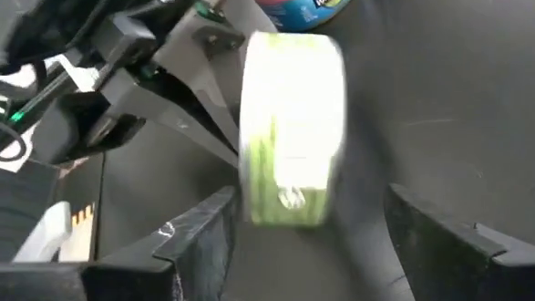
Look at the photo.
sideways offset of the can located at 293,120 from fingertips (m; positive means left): 0.010
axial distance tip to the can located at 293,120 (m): 0.012
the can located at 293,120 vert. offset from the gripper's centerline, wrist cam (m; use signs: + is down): -0.027
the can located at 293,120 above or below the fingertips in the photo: above
